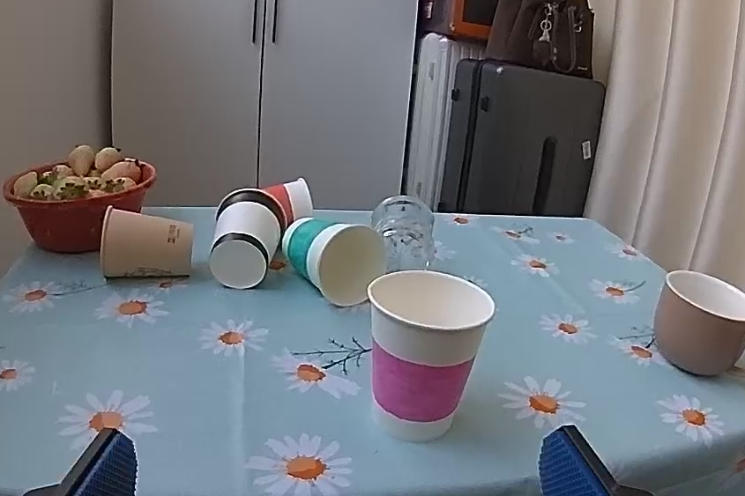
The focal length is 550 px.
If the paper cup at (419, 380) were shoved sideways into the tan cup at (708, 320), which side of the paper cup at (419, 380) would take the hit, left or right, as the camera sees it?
Right
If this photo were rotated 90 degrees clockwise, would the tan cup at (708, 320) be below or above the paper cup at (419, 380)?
Below
